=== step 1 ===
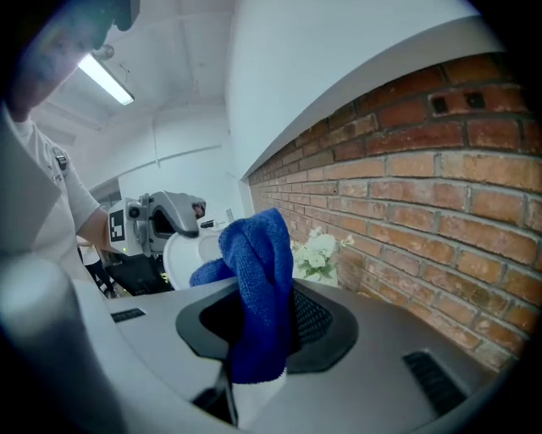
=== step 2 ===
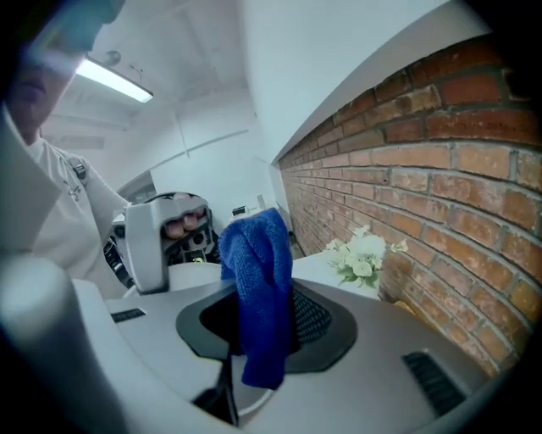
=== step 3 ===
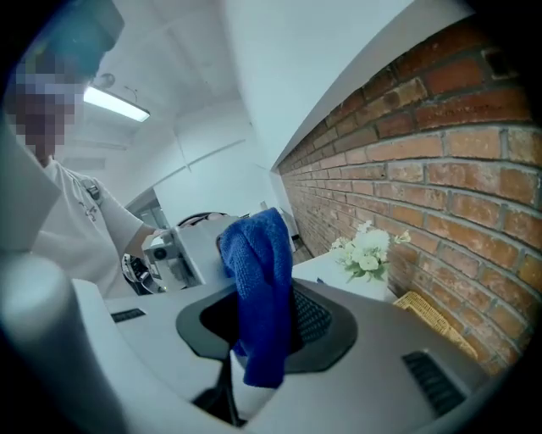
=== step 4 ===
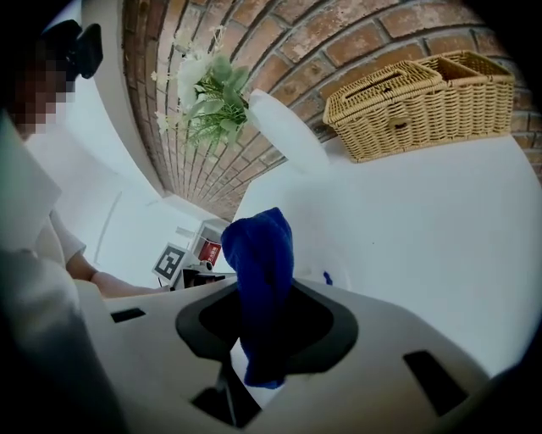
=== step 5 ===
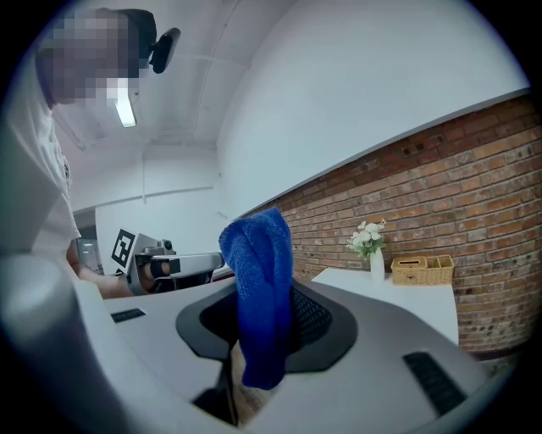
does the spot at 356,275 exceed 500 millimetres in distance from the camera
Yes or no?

yes

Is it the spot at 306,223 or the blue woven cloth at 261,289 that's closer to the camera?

the blue woven cloth at 261,289

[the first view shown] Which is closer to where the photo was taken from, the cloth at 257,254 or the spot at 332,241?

the cloth at 257,254

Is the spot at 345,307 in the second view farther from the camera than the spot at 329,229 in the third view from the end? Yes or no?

no

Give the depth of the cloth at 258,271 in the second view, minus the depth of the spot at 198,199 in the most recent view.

-1996 millimetres

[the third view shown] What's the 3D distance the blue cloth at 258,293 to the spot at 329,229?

approx. 888 millimetres

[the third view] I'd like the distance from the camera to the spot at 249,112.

approx. 1608 millimetres

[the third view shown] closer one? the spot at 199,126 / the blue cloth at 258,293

the blue cloth at 258,293

